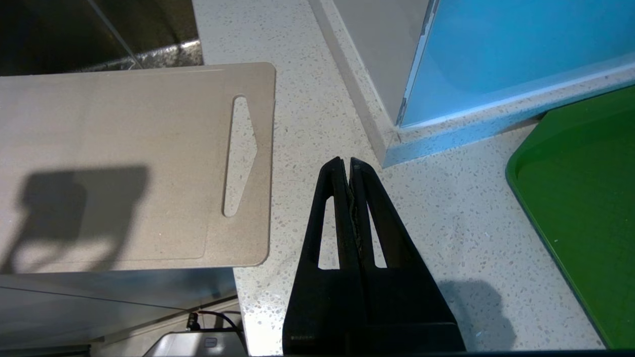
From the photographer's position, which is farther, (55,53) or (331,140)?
(55,53)

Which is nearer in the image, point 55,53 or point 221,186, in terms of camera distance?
point 221,186

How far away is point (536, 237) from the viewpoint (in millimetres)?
314

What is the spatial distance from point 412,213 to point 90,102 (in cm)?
42.3

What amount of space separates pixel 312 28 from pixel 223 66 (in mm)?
140

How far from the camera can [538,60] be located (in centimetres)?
27.3

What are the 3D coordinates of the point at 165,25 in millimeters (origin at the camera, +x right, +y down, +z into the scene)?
(-348, -351, 738)

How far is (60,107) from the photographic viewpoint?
0.418 metres

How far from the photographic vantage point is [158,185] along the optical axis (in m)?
0.362

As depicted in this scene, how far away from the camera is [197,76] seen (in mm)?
426

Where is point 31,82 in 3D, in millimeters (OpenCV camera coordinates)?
(-392, -132, 440)

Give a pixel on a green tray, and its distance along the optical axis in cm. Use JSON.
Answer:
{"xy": [583, 199], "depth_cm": 32.5}

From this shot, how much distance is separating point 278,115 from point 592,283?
0.357 m

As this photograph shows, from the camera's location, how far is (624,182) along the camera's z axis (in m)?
0.329

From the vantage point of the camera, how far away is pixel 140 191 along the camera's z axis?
1.185 ft

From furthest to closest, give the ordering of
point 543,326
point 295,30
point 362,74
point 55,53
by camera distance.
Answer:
point 55,53 > point 295,30 > point 362,74 > point 543,326

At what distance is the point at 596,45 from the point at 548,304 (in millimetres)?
227

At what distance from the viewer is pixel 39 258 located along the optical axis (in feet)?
1.092
